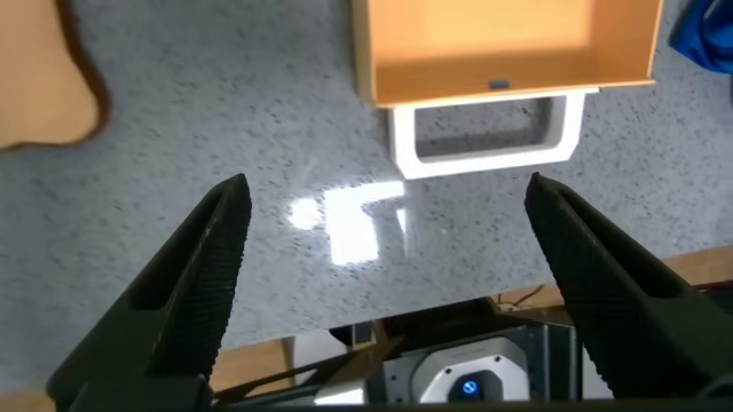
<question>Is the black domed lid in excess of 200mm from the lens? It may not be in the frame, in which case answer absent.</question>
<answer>absent</answer>
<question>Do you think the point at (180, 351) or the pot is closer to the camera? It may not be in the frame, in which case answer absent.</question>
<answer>absent</answer>
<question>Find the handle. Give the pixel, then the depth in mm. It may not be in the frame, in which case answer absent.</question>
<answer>(481, 131), 305mm</answer>
